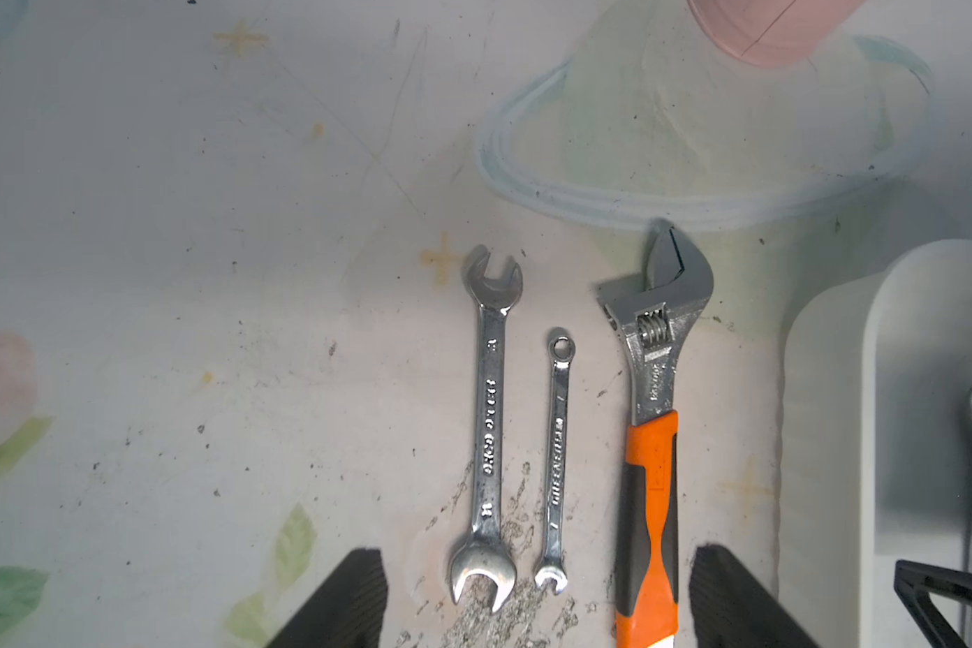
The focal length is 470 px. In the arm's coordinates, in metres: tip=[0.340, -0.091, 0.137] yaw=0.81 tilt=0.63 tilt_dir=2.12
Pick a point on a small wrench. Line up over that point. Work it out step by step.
Small wrench: pixel (562, 346)
Going straight down, the gripper lands at: (490, 434)
Gap right in the image ~ 0.035 m
Gap up in the image ~ 0.037 m
Image right, in the arm's axes = (cos(yaw), sin(yaw)) = (cos(0.81), sin(0.81)) = (0.689, 0.724)
Image up, in the arm's axes = (-sin(yaw), cos(yaw)) = (-0.724, 0.689)
Move = gap right * image right + gap up * image up = 0.035 * (0.689, 0.724) + 0.037 * (-0.724, 0.689) = (-0.003, 0.051) m
Target = tip + move = (0.340, -0.091) + (-0.003, 0.051) = (0.337, -0.040) m
Distance to move = sqrt((-0.003)**2 + 0.051**2) = 0.051 m
Already lined up (within 0.02 m)? 0.051 >= 0.02, so no
